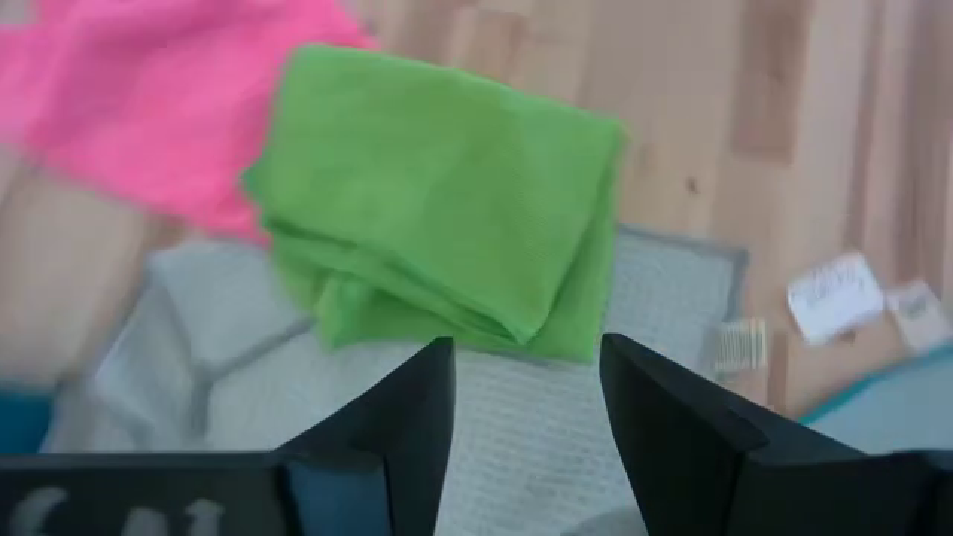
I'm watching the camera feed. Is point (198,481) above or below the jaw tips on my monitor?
below
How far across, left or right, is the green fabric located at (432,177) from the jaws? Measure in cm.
left: 3.8 centimeters
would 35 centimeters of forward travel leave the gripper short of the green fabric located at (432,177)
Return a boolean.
false
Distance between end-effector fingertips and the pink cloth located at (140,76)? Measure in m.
0.340 meters
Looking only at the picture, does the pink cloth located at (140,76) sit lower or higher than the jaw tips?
higher
